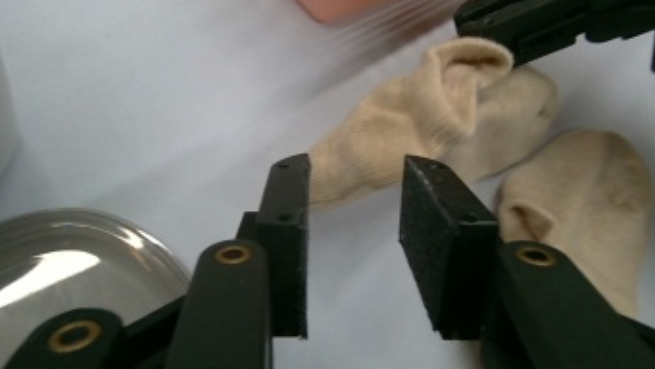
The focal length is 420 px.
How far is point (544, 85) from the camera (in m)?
0.180
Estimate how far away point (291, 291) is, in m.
0.077
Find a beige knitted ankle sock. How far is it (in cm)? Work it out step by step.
Location: (577, 195)
Edges: (522, 163), (646, 241)
Span in pixels = √((646 - 522)² + (241 - 163)²) = 146 px
Actual span ≈ 7.3 cm
Distance = focal length · actual span / span in pixels = 420 · 7.3 / 146 = 21.0 cm
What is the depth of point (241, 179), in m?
0.147
